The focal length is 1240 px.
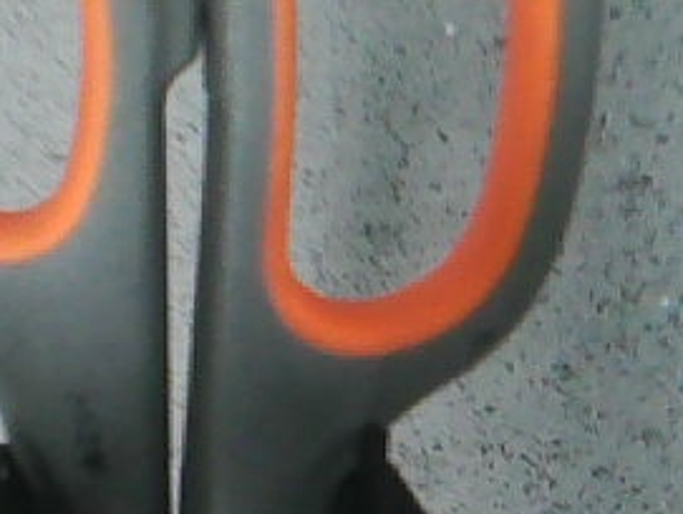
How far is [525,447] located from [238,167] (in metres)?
0.25

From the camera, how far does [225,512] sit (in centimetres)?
11.0

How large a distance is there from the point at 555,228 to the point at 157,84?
37 millimetres

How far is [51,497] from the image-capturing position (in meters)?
0.11

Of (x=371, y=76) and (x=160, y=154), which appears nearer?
(x=160, y=154)

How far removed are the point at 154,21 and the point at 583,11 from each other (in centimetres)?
3.6

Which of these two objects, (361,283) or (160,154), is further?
(361,283)

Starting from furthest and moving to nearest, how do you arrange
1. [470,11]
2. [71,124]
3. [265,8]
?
[71,124] > [470,11] > [265,8]

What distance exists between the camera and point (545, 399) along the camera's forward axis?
1.099 feet

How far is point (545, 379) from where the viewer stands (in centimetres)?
33.5

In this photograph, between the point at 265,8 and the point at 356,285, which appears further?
the point at 356,285

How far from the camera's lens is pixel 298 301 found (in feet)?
0.35

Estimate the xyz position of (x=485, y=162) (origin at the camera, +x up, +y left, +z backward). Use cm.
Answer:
(2.6, -3.8, -34.1)

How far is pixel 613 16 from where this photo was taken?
32.8cm

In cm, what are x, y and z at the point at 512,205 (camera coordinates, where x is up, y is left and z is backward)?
(0.5, -1.5, -11.0)

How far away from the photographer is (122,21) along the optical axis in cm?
10.0

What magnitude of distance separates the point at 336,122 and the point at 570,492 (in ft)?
0.39

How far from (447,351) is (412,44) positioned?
0.813ft

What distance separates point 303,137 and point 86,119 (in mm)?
262

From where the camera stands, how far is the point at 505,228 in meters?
0.11

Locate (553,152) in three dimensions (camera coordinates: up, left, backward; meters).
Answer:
(0.009, -0.018, -0.109)

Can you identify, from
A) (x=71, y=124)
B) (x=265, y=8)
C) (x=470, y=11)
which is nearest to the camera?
(x=265, y=8)

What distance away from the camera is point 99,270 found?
0.343 ft
